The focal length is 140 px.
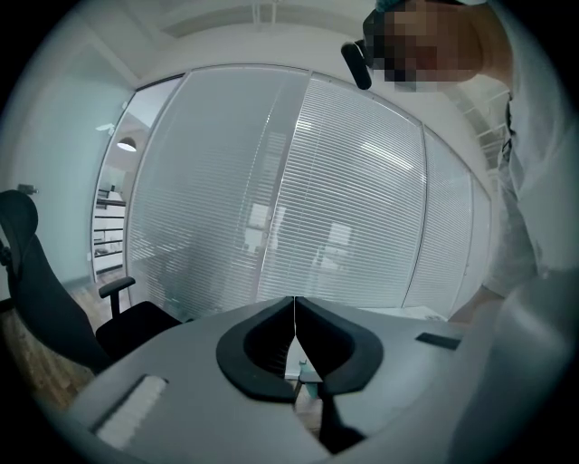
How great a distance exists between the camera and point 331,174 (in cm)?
73.1

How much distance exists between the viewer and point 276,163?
718 mm

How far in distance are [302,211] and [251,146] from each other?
48.7 cm

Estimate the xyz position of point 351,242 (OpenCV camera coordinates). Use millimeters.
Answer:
(343, 64, 749)

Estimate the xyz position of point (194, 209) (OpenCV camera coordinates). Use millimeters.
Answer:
(-560, -125, 688)

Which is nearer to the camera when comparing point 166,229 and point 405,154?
point 166,229

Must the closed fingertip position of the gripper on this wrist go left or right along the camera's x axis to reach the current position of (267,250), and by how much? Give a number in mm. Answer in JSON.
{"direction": "left", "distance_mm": 142}

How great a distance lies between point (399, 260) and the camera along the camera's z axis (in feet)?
2.535

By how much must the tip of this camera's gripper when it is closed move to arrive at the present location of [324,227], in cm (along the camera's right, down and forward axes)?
(17.0, -7.2, 62.9)

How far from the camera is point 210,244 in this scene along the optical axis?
70.6 centimetres

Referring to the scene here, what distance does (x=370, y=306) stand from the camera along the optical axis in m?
0.769

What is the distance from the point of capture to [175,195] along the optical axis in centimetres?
66.8

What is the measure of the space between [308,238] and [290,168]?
40.4 cm

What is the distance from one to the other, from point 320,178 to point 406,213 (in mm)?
641

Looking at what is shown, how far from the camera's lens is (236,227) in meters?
0.716

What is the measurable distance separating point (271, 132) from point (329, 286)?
974mm

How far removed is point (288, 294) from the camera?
2.436 feet

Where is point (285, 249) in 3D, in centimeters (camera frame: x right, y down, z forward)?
(-3.5, 10.0, 73.4)

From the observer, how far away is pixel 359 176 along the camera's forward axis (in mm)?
738

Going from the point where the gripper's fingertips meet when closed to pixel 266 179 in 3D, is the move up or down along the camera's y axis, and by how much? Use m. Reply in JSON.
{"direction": "up", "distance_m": 0.337}

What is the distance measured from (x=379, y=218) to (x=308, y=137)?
25.65 inches

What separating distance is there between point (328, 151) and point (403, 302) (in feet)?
3.869

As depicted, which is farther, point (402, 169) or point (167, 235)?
point (402, 169)

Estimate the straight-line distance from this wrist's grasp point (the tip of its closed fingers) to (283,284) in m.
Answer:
0.679
